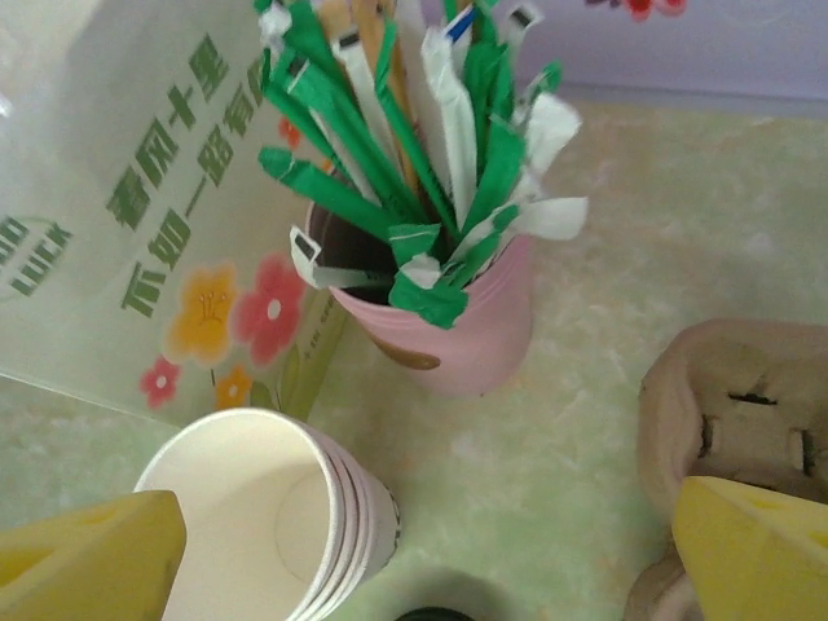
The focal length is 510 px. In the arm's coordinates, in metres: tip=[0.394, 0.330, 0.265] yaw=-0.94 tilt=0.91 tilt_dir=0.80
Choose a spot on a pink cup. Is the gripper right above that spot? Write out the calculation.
Pink cup: pixel (470, 359)
Spot straight below the gripper: (515, 541)
Offset right in the image ≈ -0.011 m
Offset up in the image ≈ 0.091 m
Image right, in the arm's axes = (cos(yaw), sin(yaw)) = (cos(-0.94), sin(-0.94)) = (0.590, -0.808)
Image up, in the arm's axes = (-sin(yaw), cos(yaw)) = (0.808, 0.590)
Move = offset right * image right + offset up * image up = -0.011 * (0.590, -0.808) + 0.091 * (0.808, 0.590) = (0.067, 0.063) m
New position = tip + move = (0.394, 0.330) + (0.067, 0.063) = (0.461, 0.393) m
Distance to move = sqrt(0.067^2 + 0.063^2) = 0.092 m
Lined up (within 0.02 m)? 0.092 >= 0.02, so no
